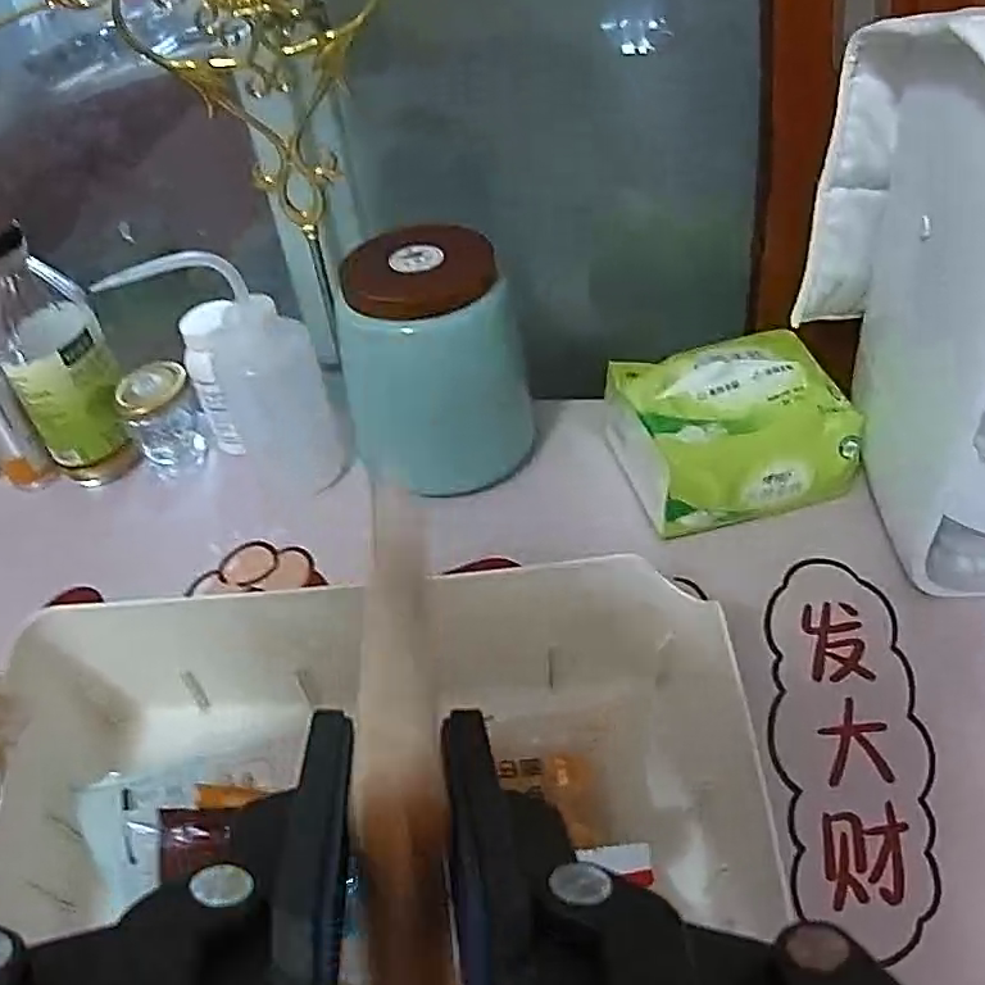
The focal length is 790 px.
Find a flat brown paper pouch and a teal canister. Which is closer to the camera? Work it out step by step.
Flat brown paper pouch: pixel (404, 776), depth: about 10.2 cm
Teal canister: pixel (432, 378), depth: about 41.7 cm
Compare the depths: 10.2 < 41.7
Answer: flat brown paper pouch
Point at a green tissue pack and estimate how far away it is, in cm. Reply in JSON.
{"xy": [734, 430], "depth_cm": 38.8}
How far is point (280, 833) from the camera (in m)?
0.097
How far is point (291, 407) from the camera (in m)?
0.462
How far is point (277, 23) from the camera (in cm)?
38.5
